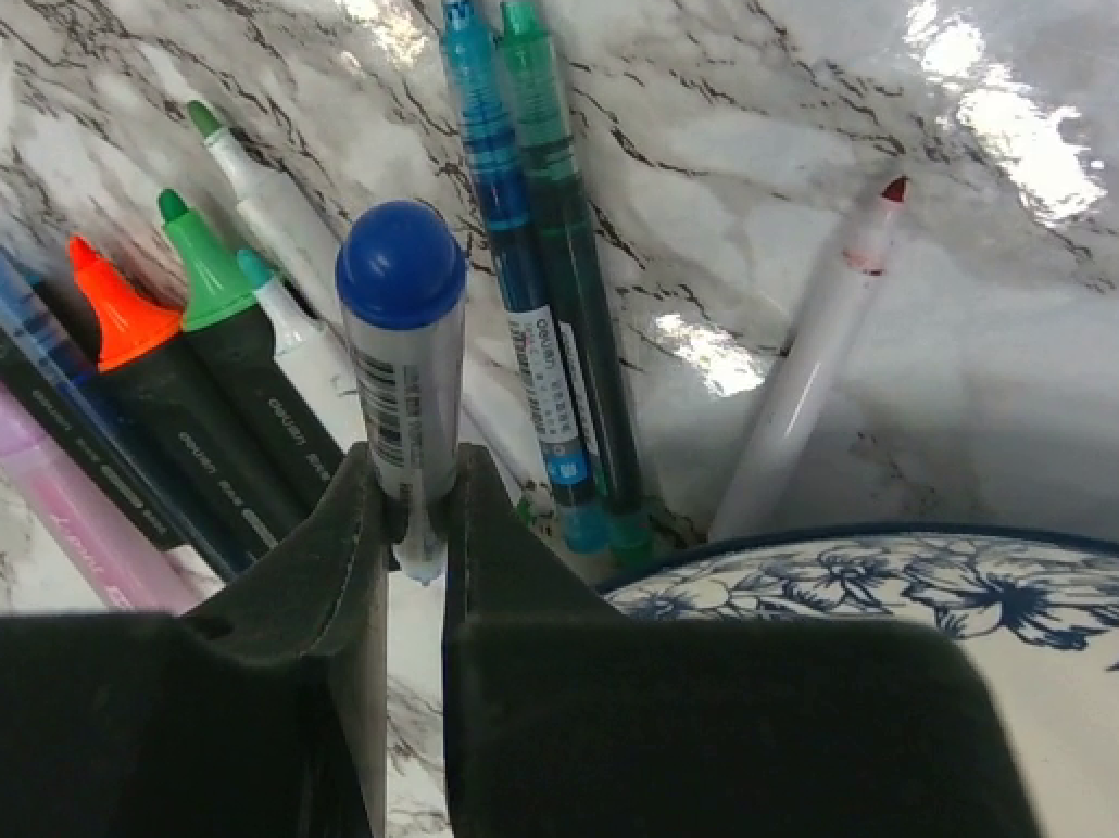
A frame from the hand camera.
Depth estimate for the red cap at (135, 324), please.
18.3cm
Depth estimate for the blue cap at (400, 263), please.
8.0cm
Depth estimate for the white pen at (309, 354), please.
16.5cm
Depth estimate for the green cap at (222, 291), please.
17.0cm
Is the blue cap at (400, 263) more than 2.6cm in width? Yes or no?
no
